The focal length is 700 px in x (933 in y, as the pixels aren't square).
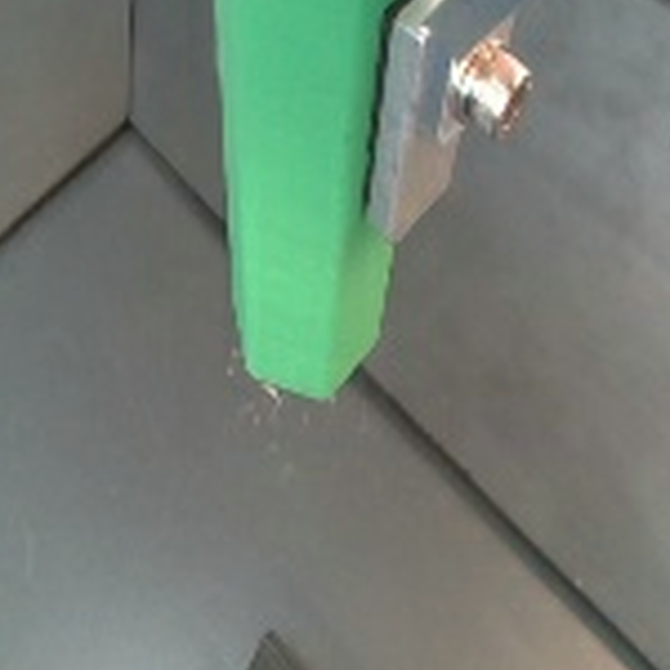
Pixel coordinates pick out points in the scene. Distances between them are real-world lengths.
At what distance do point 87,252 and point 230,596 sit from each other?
184mm

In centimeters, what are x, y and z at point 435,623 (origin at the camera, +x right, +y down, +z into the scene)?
(4.9, 10.6, 35.8)

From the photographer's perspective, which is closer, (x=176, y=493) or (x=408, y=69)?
(x=408, y=69)

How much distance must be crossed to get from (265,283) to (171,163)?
30.7 centimetres

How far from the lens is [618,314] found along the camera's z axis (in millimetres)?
344

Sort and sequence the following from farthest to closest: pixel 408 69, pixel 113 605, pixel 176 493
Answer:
pixel 176 493 → pixel 113 605 → pixel 408 69

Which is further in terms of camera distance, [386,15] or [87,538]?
[87,538]

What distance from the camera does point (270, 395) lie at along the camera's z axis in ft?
1.305

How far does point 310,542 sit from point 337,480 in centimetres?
3.0

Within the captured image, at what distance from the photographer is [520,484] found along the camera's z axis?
36.7 cm

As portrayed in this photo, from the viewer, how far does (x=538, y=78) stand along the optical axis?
34.8 cm

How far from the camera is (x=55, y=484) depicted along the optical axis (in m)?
0.366

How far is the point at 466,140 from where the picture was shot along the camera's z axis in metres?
0.365

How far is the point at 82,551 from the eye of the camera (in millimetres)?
354

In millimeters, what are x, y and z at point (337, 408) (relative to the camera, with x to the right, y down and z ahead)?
(1, 30, 399)

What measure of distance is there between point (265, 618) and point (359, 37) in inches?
10.91

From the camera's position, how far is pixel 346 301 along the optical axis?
6.46 inches

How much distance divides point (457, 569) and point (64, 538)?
0.201 m

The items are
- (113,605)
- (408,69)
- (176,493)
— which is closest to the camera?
(408,69)

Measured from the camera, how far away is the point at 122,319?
0.408 meters

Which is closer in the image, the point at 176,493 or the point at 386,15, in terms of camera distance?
the point at 386,15

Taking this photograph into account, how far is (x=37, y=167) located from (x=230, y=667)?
257mm

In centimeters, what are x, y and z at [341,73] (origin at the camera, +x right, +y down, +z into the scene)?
(0.1, -3.4, 12.1)
